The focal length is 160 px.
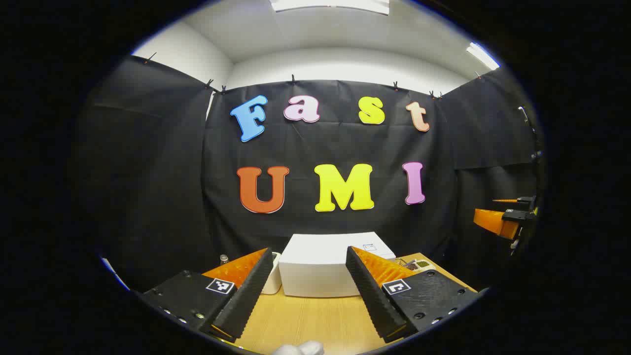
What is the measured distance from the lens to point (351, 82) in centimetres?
86.9

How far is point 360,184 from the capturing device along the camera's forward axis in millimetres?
832

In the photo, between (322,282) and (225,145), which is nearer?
(322,282)

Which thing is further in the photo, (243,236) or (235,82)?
(235,82)

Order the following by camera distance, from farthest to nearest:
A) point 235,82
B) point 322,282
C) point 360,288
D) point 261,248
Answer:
point 235,82 > point 261,248 > point 322,282 > point 360,288

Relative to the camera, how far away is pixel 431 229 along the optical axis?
2.568 ft

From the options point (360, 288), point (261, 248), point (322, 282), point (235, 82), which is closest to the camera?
point (360, 288)

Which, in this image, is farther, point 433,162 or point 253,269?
point 433,162

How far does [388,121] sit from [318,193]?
67.6 centimetres

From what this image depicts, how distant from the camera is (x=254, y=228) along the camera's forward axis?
0.783 meters

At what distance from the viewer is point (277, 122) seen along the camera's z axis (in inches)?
33.22

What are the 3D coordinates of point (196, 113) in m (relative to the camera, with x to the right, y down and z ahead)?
(-0.709, -0.453, 0.680)

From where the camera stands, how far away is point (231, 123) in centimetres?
82.5

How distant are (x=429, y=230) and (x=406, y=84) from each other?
126.0 cm

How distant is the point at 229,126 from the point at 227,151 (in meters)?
0.184

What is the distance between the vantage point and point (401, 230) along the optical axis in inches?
31.66

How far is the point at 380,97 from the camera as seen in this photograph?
870 mm

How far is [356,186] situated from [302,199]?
30.0 centimetres

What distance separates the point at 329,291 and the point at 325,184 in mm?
583

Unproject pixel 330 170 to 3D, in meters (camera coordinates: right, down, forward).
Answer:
(0.087, -0.054, 0.832)

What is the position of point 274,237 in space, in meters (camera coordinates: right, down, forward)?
(-0.211, 0.358, 0.784)

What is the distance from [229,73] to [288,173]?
116.4 cm

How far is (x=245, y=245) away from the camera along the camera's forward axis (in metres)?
0.773
